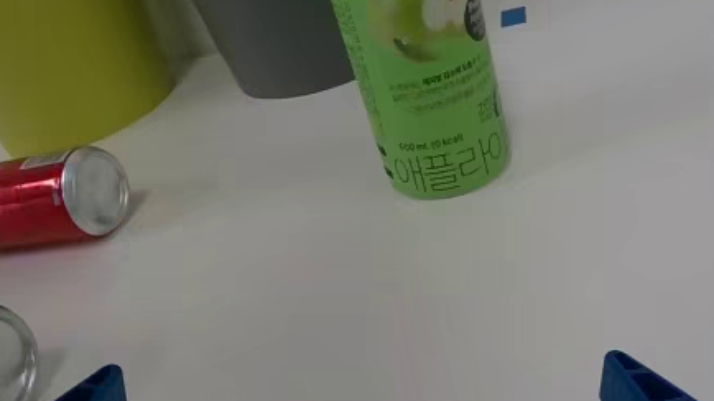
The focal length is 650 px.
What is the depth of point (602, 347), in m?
0.21
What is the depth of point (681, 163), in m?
0.28
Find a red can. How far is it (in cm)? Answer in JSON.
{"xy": [78, 194], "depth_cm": 35.5}
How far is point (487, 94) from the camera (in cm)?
28.9
